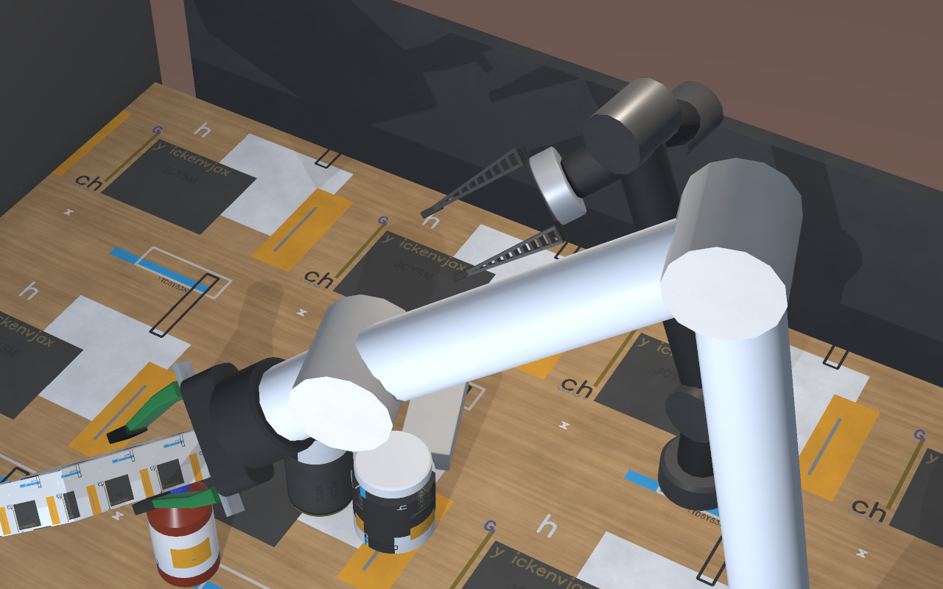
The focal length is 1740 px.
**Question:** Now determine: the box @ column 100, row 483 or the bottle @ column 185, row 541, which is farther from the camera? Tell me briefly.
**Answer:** The farther one is the bottle.

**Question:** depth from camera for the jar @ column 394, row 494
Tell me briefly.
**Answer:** I'd estimate 1.59 m.

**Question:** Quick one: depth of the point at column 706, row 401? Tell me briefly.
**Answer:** Approximately 1.13 m.

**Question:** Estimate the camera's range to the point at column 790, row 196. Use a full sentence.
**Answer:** The camera is 1.05 m from the point at column 790, row 196.

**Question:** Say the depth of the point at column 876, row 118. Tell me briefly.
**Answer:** Roughly 3.21 m.

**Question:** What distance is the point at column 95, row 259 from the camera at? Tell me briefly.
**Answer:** 1.94 m.

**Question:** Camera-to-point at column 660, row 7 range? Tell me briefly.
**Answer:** Depth: 3.45 m.

